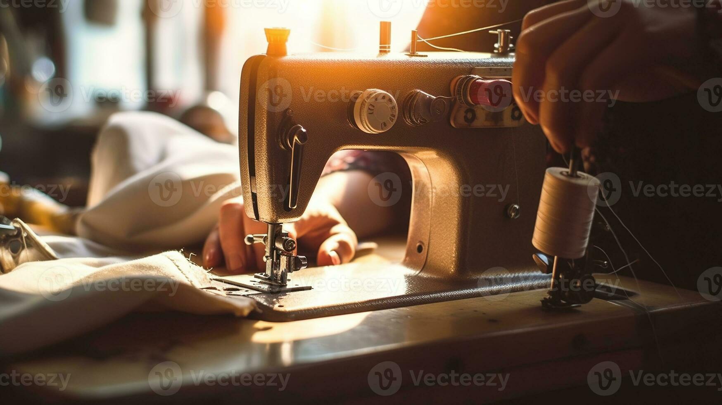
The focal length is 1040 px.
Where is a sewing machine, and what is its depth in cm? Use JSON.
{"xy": [434, 147], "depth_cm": 89.7}
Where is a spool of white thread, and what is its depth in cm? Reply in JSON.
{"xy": [565, 213], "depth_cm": 79.4}
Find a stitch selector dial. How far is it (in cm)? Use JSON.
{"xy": [375, 111], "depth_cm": 84.4}
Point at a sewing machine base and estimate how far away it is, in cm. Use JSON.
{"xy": [372, 289], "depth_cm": 86.7}
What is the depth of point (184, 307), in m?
0.763
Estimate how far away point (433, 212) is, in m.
0.949
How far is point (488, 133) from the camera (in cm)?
92.2
